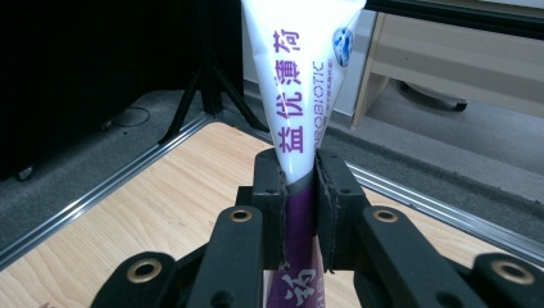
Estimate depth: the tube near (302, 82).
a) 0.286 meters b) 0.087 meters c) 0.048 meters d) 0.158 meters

b

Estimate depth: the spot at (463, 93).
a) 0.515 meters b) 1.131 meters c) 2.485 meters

b

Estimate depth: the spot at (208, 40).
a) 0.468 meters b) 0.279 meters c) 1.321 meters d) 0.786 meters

c

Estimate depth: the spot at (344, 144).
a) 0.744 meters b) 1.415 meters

b

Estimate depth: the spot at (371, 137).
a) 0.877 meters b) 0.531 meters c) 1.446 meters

c

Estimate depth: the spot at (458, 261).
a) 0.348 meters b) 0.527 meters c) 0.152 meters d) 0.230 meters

a

